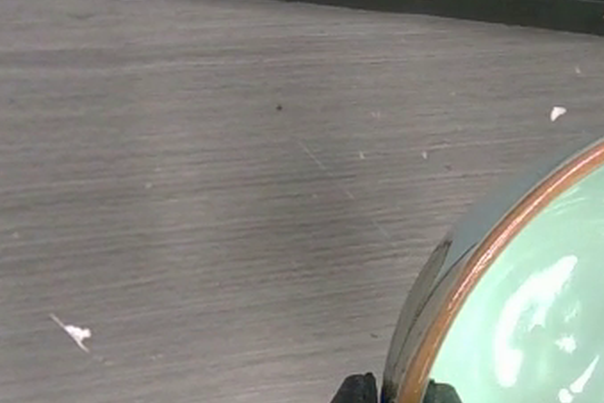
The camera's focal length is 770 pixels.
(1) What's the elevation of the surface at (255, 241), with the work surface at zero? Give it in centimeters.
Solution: 0.0
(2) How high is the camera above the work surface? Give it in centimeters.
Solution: 39.7
